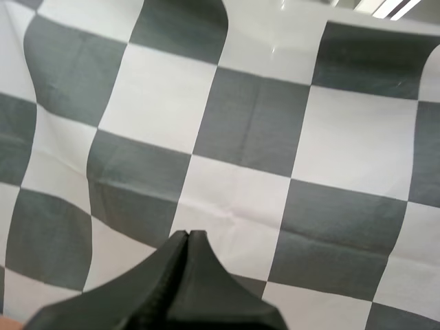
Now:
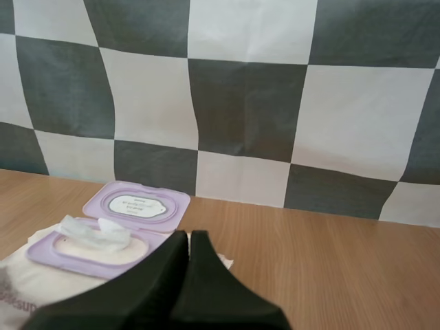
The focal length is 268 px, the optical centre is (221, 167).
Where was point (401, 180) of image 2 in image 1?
out of view
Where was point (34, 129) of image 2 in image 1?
[4, 267]
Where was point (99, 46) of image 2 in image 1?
[91, 215]
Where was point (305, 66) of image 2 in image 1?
[267, 278]
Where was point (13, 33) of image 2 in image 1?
[19, 185]
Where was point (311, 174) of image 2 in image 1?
out of view
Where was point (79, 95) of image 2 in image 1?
[60, 247]
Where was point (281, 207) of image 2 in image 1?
out of view
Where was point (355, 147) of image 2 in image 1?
out of view
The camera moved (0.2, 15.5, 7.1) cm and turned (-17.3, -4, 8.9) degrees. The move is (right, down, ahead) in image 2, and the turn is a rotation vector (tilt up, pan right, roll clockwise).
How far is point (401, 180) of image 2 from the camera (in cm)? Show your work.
Match in image 1: out of view, so can't triangulate
Depth by eye: about 39.1 cm
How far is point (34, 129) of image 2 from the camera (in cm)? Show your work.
Match in image 1: (4, 267)
Lens distortion: small
With the camera's turn undone = (4, 267) rotated by (17.3, 4, -8.9) degrees = (58, 206)
Disparity in y = 206 - 129 = 77 px
Pixels from centre = 206 - 167 = 39 px
Depth = (focal length * move down - pixels from centre * move ahead) / disparity = (268 * 15.5 - 39 * 7.1) / 77 = (4154 - 276.9) / 77 = 3877.1 / 77 = 50.4 cm
